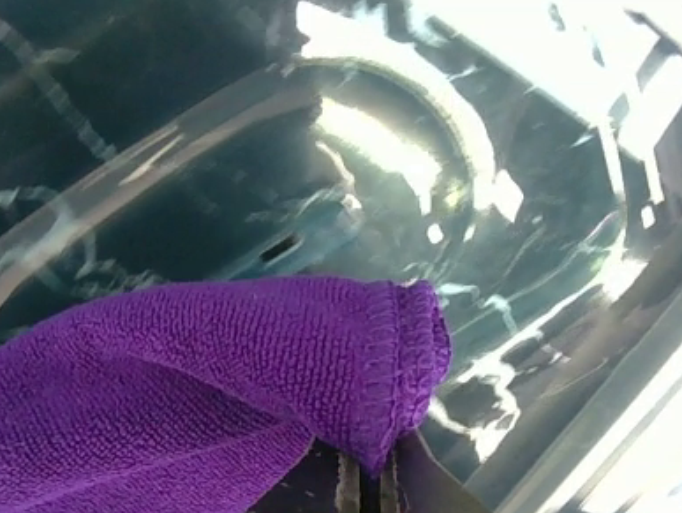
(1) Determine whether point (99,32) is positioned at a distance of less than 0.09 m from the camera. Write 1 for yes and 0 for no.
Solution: 0
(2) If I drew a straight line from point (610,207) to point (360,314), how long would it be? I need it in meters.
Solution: 0.149
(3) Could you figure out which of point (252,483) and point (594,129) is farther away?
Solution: point (594,129)
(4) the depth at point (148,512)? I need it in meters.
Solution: 0.161
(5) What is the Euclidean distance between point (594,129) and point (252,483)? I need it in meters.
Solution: 0.160
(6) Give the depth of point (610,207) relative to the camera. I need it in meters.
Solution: 0.244
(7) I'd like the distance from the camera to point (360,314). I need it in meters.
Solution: 0.131
